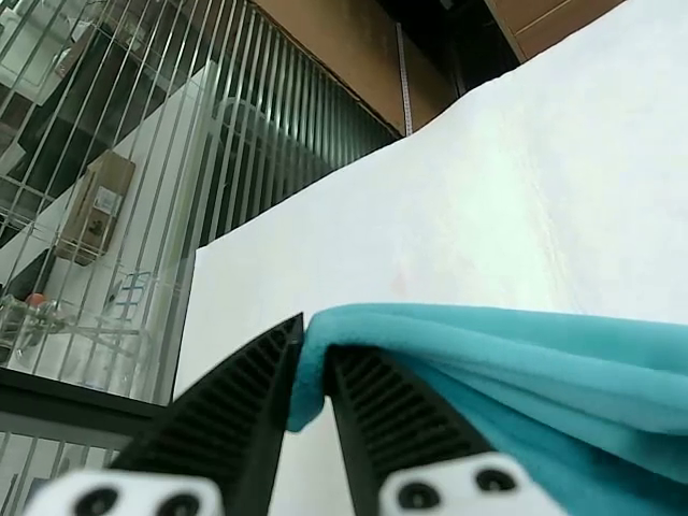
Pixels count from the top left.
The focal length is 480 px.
the surface at 295,103 camera depth - 106cm.
sensor-to-surface at 410,460 distance - 9cm.
sensor-to-surface at 103,357 distance - 55cm.
